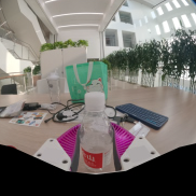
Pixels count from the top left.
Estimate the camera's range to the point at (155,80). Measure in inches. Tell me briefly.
Roughly 97.3 inches.
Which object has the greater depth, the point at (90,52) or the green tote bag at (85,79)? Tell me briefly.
Looks like the point at (90,52).
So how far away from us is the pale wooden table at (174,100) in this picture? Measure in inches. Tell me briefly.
21.6 inches from the camera.
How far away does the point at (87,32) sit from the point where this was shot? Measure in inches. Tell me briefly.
223.5 inches, roughly.
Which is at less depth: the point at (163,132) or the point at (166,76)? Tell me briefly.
The point at (163,132).
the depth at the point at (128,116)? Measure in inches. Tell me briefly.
The depth is 16.0 inches.
